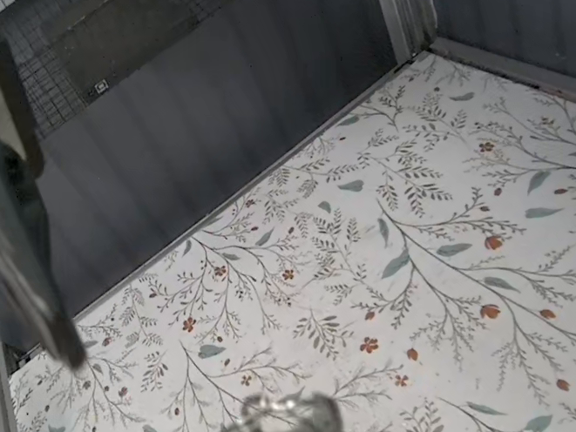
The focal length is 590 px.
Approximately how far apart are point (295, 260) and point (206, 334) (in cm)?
12.9

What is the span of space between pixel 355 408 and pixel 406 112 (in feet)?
1.256

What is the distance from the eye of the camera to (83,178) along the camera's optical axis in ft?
2.425

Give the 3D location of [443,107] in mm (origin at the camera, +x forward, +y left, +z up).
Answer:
(782, -177, 125)

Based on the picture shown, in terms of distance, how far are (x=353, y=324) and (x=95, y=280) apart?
1.314 feet

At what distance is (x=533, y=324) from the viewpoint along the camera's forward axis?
1.829 feet

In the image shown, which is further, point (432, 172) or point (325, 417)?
point (432, 172)

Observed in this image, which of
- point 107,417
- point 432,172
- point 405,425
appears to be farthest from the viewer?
point 432,172

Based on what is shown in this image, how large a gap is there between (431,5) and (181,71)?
14.30 inches

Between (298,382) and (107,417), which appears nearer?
(298,382)

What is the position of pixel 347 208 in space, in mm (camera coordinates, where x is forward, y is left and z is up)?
(721, -60, 8)

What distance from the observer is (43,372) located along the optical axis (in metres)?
0.711

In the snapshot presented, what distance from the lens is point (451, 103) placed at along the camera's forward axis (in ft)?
2.564

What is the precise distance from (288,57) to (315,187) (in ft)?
0.602

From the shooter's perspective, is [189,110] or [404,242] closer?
[404,242]

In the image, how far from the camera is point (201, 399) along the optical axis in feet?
1.998

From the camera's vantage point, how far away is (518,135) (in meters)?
0.708

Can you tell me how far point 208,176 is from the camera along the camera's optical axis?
33.06 inches

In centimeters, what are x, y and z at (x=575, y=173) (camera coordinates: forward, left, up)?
(64.8, -26.3, 3.9)

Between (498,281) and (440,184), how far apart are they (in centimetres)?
13.8

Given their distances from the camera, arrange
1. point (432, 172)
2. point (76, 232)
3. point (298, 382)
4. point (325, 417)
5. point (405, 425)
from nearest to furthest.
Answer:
point (325, 417) → point (405, 425) → point (298, 382) → point (432, 172) → point (76, 232)

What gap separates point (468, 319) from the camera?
580mm

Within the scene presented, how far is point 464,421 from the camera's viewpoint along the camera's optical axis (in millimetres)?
520
